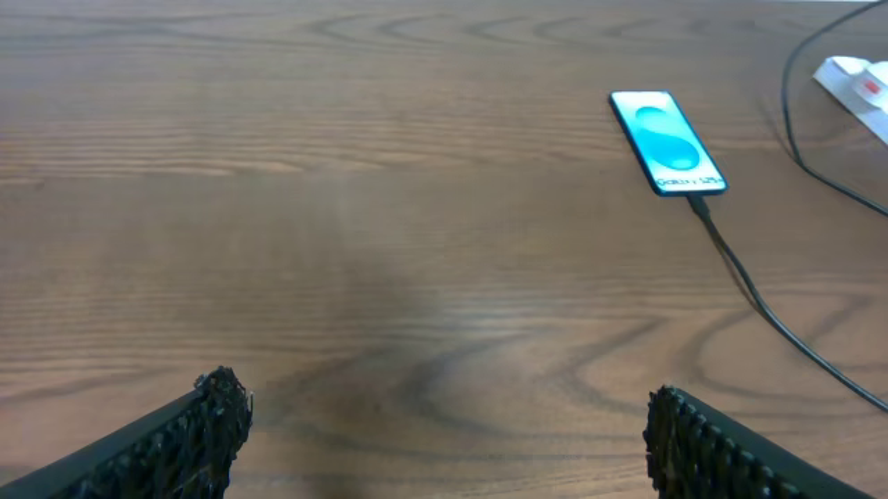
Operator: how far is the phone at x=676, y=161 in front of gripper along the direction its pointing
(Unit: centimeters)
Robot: Roughly 37.9 centimeters ahead of the tips.
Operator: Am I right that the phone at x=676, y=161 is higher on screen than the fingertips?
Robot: Yes.
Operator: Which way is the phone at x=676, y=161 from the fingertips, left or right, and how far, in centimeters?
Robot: That's 23.2 centimeters to the right.
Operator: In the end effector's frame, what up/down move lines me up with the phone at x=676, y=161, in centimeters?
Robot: It's 4.8 centimeters down.
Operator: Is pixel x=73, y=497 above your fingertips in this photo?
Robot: No.
